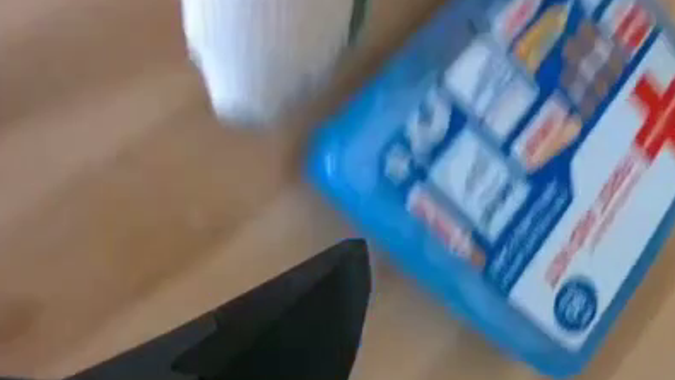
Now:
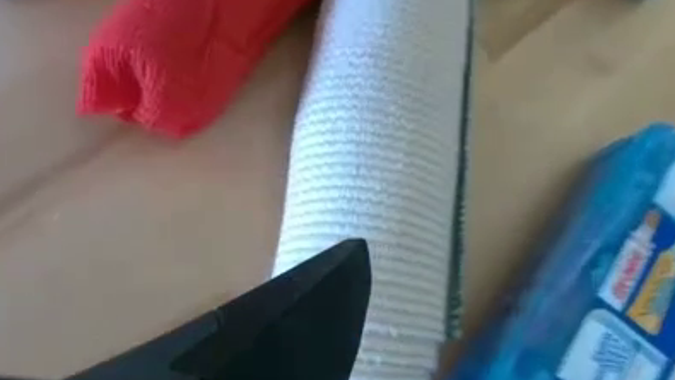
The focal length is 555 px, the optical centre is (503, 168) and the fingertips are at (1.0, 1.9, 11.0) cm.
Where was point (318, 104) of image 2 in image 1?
out of view
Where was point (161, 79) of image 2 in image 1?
out of view
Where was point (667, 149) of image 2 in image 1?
out of view
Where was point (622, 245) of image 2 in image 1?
out of view
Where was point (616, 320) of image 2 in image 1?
[502, 49]
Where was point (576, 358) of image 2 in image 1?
[464, 69]
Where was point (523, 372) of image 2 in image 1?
[419, 67]
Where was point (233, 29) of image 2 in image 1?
out of view
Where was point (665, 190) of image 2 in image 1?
out of view
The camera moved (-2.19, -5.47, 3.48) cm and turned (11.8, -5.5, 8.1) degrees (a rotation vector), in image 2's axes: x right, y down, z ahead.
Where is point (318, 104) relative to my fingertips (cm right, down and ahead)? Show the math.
Match in image 1: out of view, so can't triangulate
Depth by eye ≈ 16.9 cm
Right of the camera = (x - centre x) · depth / focal length = (318 - 503) · 16.9 / 555 = -5.6 cm
Down from the camera = (y - centre y) · depth / focal length = (104 - 168) · 16.9 / 555 = -1.9 cm
From the fingertips = (right, down, depth) - fingertips = (-5.6, -1.9, 16.9) - (1.0, 1.9, 11.0) = (-6.6, -3.8, 5.9) cm
Between the fingers? no
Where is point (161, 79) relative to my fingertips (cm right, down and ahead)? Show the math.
Match in image 1: out of view, so can't triangulate
Depth by eye ≈ 15.6 cm
Right of the camera = (x - centre x) · depth / focal length = (161 - 503) · 15.6 / 555 = -9.6 cm
Down from the camera = (y - centre y) · depth / focal length = (79 - 168) · 15.6 / 555 = -2.5 cm
From the fingertips = (right, down, depth) - fingertips = (-9.6, -2.5, 15.6) - (1.0, 1.9, 11.0) = (-10.6, -4.4, 4.6) cm
Between the fingers? no
